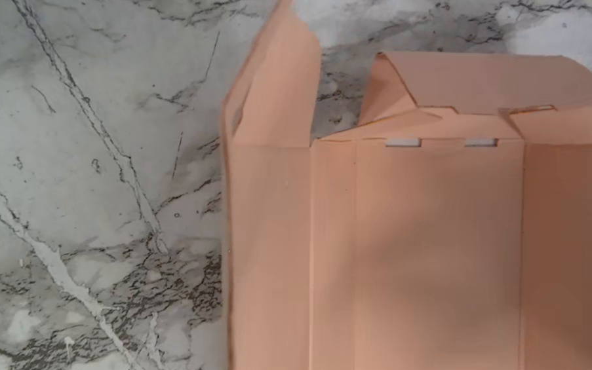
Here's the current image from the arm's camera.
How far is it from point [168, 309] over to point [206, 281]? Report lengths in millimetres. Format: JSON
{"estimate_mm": 22}
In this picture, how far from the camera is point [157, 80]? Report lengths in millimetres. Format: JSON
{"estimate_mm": 198}
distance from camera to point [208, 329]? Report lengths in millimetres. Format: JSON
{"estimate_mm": 213}
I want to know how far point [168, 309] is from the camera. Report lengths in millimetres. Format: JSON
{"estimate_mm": 205}
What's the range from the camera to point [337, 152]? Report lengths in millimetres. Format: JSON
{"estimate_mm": 226}
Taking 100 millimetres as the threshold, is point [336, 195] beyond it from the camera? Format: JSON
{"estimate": true}
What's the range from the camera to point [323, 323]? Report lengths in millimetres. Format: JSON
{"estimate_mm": 227}
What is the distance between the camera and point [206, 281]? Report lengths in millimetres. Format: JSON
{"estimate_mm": 211}
